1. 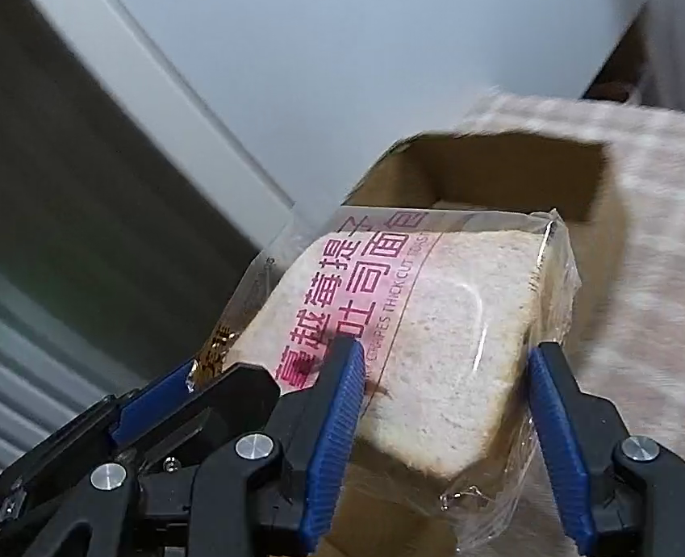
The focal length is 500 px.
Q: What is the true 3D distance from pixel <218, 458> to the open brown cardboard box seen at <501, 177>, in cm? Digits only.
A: 26.5
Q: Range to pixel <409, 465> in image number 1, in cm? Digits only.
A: 11.2
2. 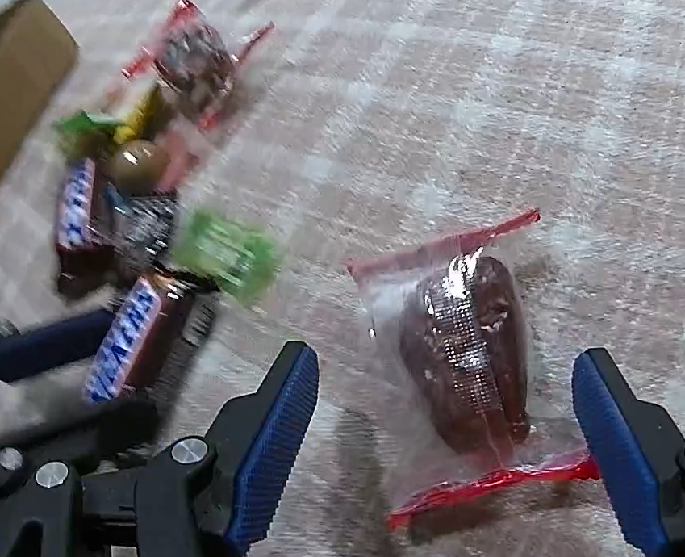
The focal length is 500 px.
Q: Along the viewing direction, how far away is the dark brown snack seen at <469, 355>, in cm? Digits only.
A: 11.2
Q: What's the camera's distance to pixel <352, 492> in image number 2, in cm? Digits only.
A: 13.3
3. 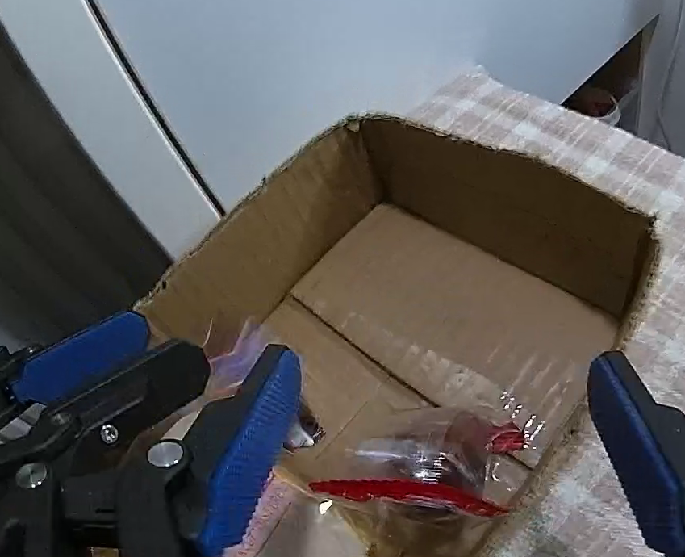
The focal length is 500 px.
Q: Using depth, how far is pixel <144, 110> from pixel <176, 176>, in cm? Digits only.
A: 4.2
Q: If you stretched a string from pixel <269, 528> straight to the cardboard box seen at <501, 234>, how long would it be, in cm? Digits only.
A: 16.1
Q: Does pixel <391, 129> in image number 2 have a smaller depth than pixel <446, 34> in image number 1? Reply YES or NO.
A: YES
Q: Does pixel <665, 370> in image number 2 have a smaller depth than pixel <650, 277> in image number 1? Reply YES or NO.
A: YES
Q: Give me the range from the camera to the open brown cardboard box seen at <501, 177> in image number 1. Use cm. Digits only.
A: 29.8
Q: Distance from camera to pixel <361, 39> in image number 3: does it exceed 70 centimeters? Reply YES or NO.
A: NO
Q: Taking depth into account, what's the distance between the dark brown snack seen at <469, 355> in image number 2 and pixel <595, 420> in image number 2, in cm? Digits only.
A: 3.3
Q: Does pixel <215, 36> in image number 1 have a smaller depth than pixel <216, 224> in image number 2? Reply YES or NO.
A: NO
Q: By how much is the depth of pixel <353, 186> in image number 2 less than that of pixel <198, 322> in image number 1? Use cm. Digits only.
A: 32.9
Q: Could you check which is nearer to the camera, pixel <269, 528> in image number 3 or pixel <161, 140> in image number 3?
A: pixel <269, 528> in image number 3
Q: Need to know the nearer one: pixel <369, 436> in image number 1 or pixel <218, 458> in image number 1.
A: pixel <218, 458> in image number 1
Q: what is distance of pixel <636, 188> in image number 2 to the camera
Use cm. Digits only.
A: 13.5
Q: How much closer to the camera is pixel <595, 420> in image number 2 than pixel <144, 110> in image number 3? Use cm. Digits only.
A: 13.2
